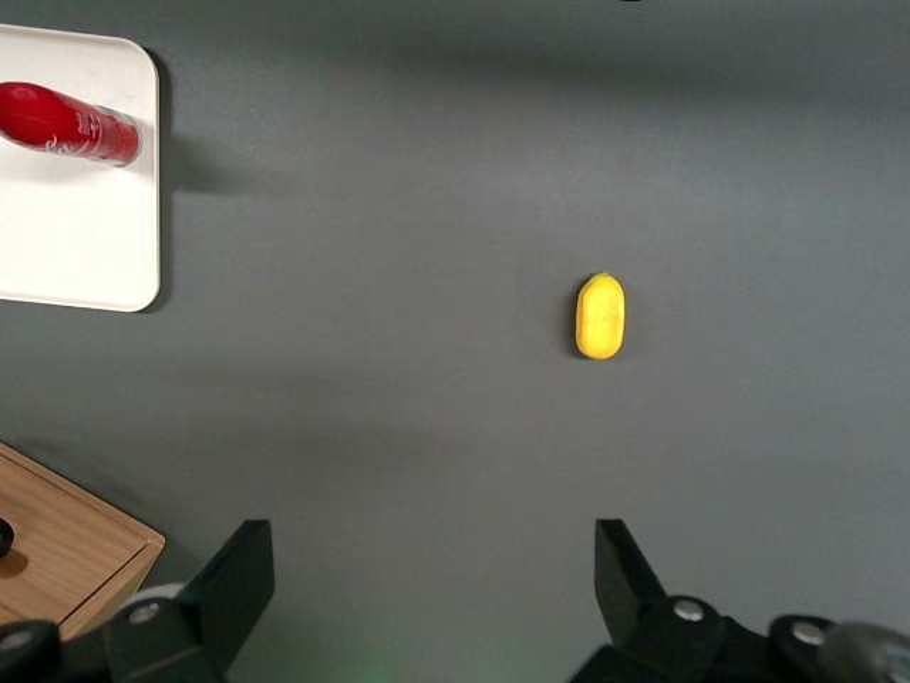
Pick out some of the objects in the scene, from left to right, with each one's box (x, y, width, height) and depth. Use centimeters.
red bottle: [0, 83, 141, 82], 43.0 cm
white tray: [0, 24, 159, 288], 56.5 cm
wooden box: [0, 444, 165, 195], 54.2 cm
yellow oval object: [576, 273, 48, 87], 54.1 cm

